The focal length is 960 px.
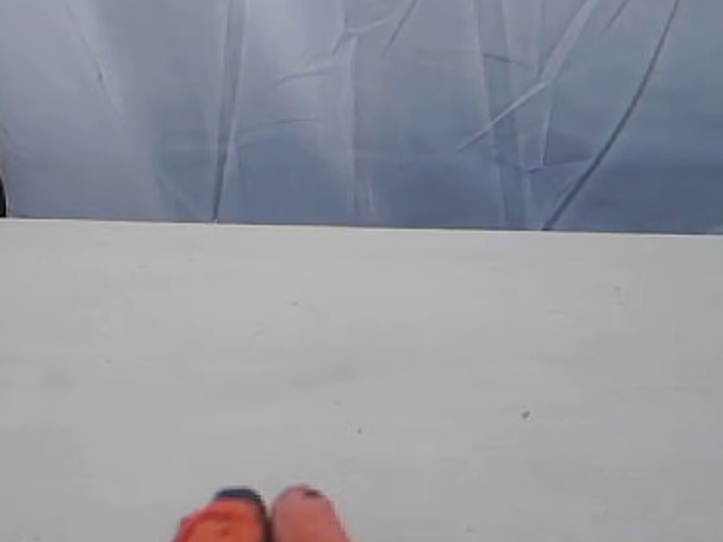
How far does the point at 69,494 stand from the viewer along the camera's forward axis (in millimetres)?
430

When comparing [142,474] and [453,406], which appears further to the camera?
[453,406]

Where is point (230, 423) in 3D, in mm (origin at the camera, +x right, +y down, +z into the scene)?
(-67, 78, 484)

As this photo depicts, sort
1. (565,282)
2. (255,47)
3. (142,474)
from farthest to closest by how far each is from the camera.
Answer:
(255,47) → (565,282) → (142,474)

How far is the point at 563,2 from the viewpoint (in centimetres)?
78.2

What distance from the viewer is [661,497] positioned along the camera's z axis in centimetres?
44.6

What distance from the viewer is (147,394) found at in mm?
505

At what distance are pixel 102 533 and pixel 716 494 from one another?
0.272 meters

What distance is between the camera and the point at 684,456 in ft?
1.554

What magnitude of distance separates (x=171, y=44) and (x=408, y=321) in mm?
349

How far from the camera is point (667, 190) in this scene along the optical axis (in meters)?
0.847

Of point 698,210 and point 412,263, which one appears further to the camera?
point 698,210

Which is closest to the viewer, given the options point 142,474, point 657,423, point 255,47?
point 142,474

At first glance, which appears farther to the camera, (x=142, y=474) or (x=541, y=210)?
(x=541, y=210)

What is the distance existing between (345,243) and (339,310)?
10.1cm

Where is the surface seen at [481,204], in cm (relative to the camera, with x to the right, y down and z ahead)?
(10.3, -5.8, 85.8)

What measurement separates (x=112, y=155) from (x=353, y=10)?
0.236 meters

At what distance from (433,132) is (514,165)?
0.075 meters

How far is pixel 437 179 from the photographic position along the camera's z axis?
84.9cm

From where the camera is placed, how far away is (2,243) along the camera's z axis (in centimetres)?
67.7

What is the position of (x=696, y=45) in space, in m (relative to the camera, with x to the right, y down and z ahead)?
(0.258, -0.174, 0.793)

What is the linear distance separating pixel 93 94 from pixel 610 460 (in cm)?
53.0

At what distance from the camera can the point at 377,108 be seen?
821 mm
